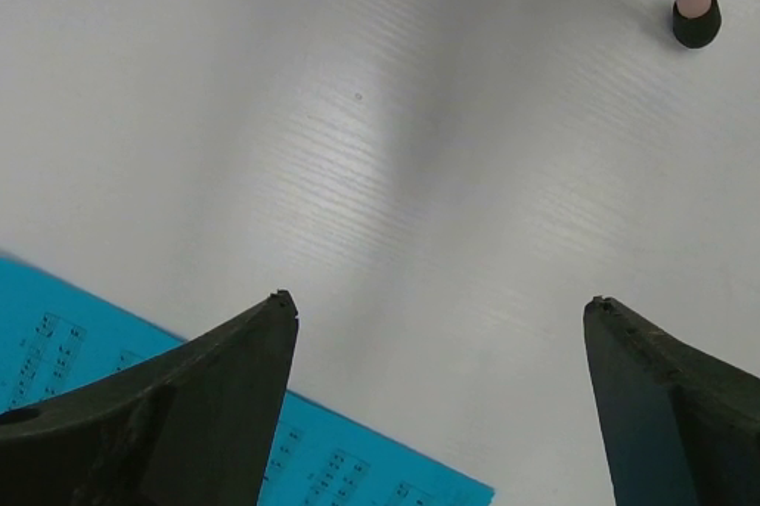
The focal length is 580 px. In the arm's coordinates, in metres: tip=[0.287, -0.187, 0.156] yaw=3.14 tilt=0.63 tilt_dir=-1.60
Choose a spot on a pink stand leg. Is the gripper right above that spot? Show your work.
Pink stand leg: pixel (697, 18)
Spot straight below the gripper: (448, 206)
Error right in the picture ~ 0.108 m
Error up in the picture ~ 0.086 m
Picture right, in the arm's axes = (cos(yaw), sin(yaw)) = (cos(3.14), sin(3.14)) = (-1.000, 0.002)
Picture up, in the arm's axes = (-sin(yaw), cos(yaw)) = (-0.002, -1.000)
Move = error right * picture right + error up * picture up = 0.108 * (-1.000, 0.002) + 0.086 * (-0.002, -1.000) = (-0.108, -0.086) m
Goal = tip + move = (0.287, -0.187) + (-0.108, -0.086) = (0.179, -0.273) m
Distance to move = sqrt((-0.108)**2 + (-0.086)**2) = 0.138 m
Lined up (within 0.02 m)? 0.138 >= 0.02, so no
